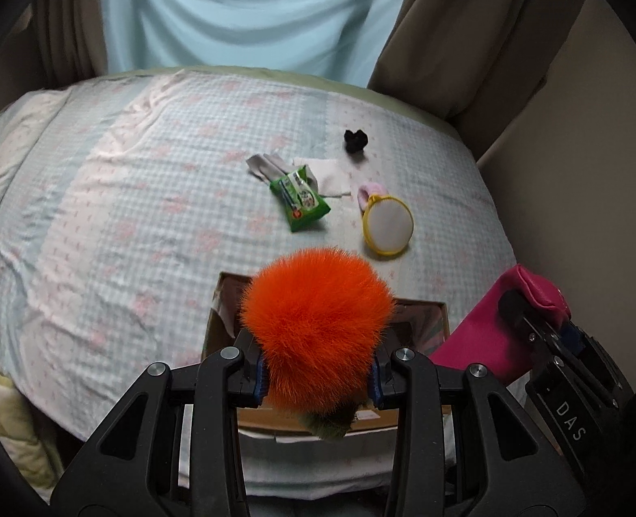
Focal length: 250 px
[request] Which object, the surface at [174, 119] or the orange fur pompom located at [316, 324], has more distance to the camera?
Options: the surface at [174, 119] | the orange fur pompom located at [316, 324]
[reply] the surface at [174, 119]
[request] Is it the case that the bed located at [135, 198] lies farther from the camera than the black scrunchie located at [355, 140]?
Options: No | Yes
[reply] No
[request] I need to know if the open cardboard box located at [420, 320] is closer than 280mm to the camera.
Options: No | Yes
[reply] No
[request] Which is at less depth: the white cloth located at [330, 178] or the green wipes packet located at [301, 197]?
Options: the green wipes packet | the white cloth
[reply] the green wipes packet
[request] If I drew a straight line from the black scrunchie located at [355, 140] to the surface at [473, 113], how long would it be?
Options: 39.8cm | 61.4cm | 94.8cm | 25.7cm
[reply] 61.4cm
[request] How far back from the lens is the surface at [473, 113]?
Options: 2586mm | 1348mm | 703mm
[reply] 703mm
